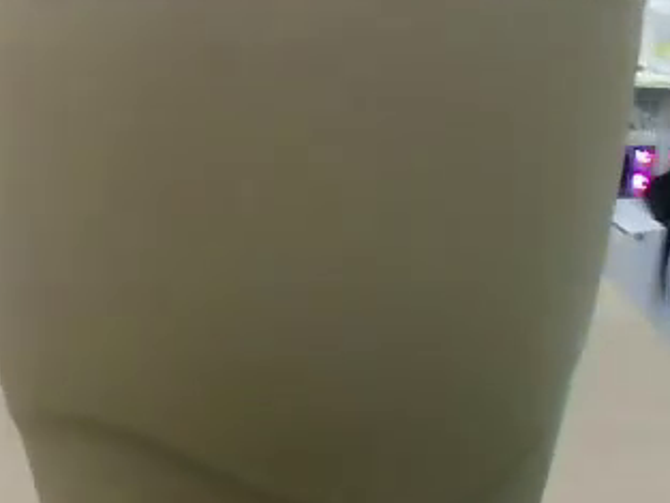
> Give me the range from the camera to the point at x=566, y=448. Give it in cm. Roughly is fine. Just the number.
47
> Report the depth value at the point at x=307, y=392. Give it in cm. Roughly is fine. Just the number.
6
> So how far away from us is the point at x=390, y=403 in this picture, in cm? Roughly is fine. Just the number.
7
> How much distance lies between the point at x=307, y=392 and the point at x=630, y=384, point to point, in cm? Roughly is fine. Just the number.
53
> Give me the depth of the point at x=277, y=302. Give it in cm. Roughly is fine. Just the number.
6
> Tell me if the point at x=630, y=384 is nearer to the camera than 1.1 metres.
Yes
